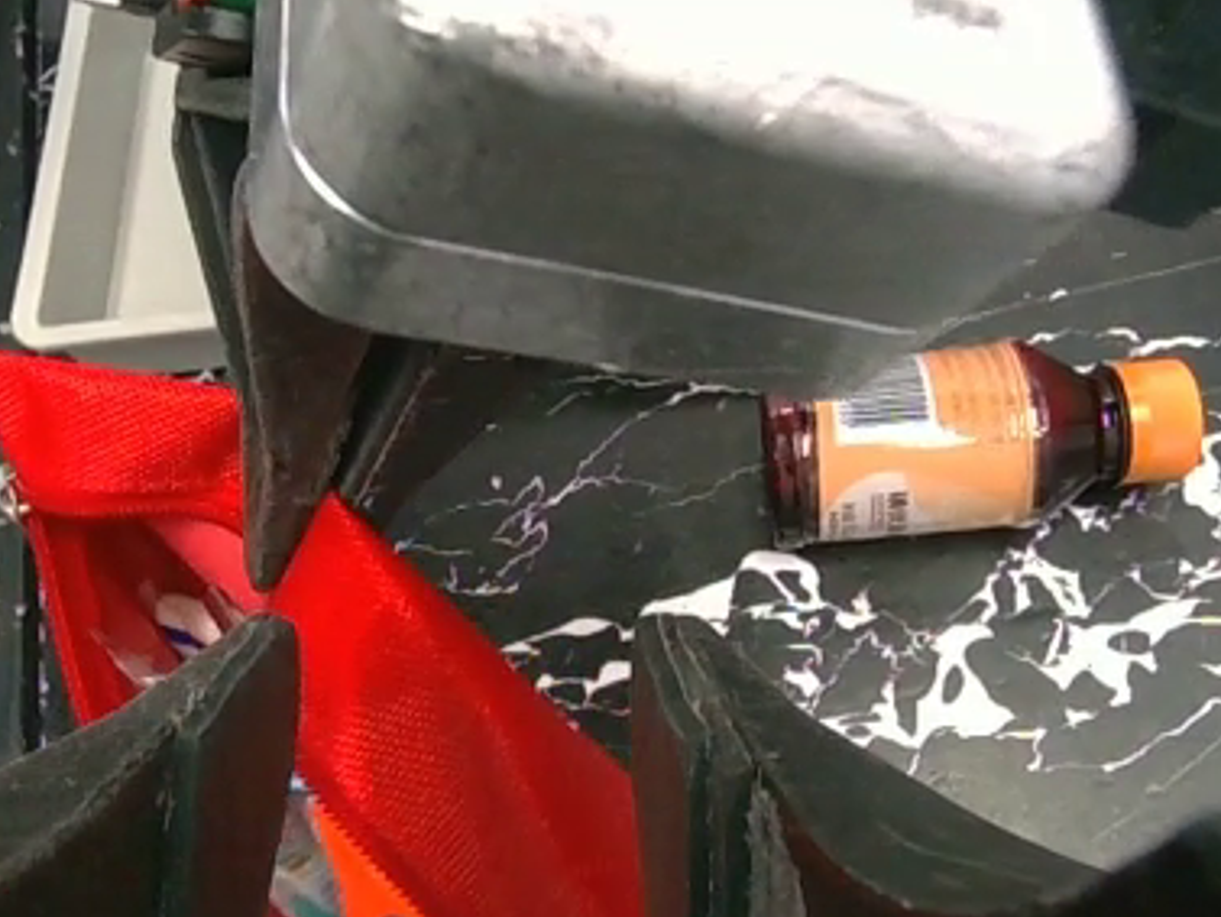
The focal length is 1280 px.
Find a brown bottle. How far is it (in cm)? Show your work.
Location: (969, 432)
Edge pixels: (770, 461), (1198, 411)
Apparent size = √((1198 − 770)² + (461 − 411)²) = 431 px
Real size ≈ 9.7 cm
Distance = focal length × real size ÷ apparent size = 1280 × 9.7 ÷ 431 = 28.8 cm
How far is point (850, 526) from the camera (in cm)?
29.9
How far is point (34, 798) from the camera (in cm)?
8.9
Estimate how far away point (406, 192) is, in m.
0.061
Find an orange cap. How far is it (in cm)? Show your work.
Location: (1164, 406)
Edge pixels: (1154, 361), (1168, 480)
Apparent size = √((1168 − 1154)² + (480 − 361)²) = 120 px
Real size ≈ 2.8 cm
Distance = focal length × real size ÷ apparent size = 1280 × 2.8 ÷ 120 = 29.9 cm
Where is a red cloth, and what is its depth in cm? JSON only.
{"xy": [458, 779], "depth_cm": 17.1}
